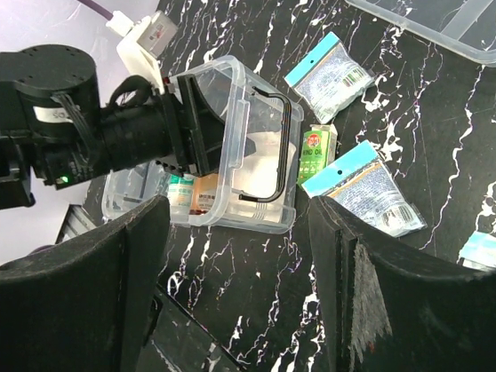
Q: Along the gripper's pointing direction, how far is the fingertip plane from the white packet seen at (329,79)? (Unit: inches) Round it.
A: That'd be 9 inches.
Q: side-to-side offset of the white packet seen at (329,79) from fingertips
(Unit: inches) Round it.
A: It comes to 4 inches to the right.
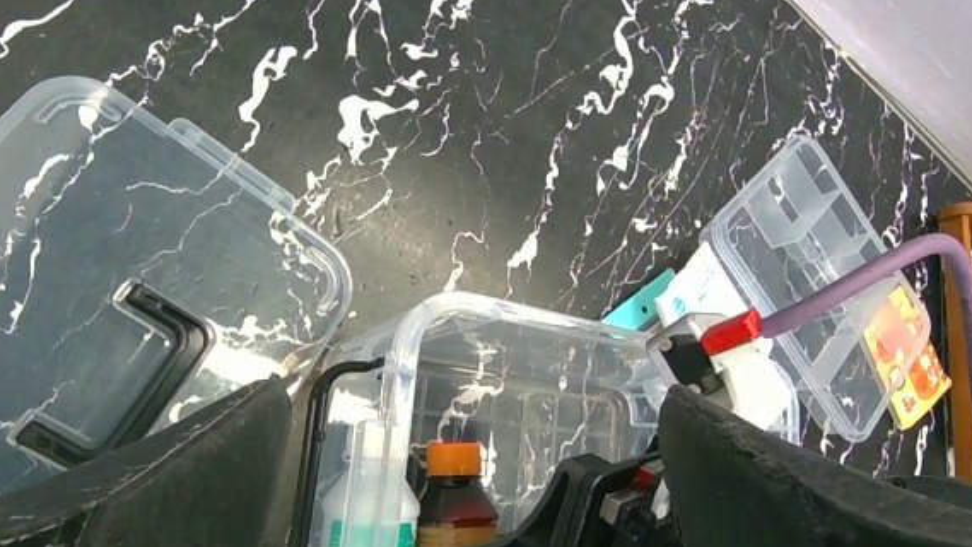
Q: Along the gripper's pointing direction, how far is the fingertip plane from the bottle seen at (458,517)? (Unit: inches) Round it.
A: That'd be 2 inches.
